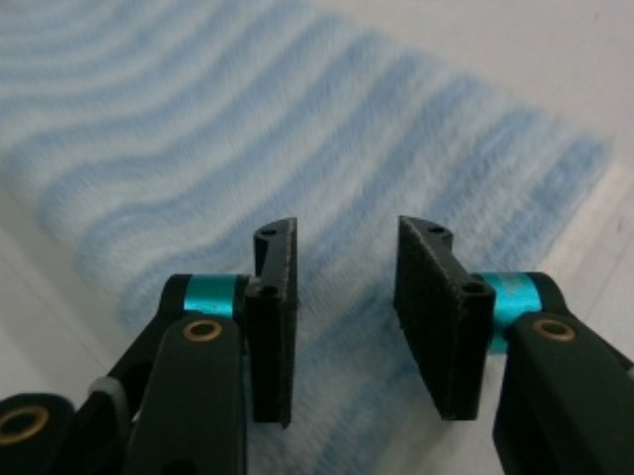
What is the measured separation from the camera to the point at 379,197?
148 mm

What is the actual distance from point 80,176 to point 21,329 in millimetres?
49

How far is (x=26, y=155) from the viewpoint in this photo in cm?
14.4

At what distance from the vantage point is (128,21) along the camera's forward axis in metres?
0.195

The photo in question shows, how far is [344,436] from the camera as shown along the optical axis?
0.106 meters

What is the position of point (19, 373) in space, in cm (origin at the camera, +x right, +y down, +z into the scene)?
(-7.8, 3.6, 11.4)

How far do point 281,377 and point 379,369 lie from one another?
1.57 inches

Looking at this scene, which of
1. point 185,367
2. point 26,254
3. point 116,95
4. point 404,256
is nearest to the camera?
point 185,367

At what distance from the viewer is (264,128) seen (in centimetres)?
16.3

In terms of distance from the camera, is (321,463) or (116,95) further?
(116,95)

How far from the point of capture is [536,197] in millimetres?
149

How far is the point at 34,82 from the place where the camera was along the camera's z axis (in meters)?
0.168

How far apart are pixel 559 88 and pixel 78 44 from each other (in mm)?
196

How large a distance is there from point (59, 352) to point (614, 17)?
252 mm

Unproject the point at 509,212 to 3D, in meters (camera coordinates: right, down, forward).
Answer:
(0.061, -0.008, 0.146)

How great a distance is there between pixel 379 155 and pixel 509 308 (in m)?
0.089

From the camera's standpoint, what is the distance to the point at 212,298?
80 mm

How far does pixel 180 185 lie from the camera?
0.470ft

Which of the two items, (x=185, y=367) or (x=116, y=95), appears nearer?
(x=185, y=367)

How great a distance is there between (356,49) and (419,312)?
128 millimetres

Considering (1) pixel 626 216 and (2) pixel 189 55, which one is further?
(2) pixel 189 55

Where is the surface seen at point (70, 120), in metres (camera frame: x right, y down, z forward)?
(-0.088, -0.042, 0.158)

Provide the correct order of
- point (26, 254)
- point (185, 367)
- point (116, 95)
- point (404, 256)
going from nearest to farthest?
point (185, 367) → point (404, 256) → point (26, 254) → point (116, 95)
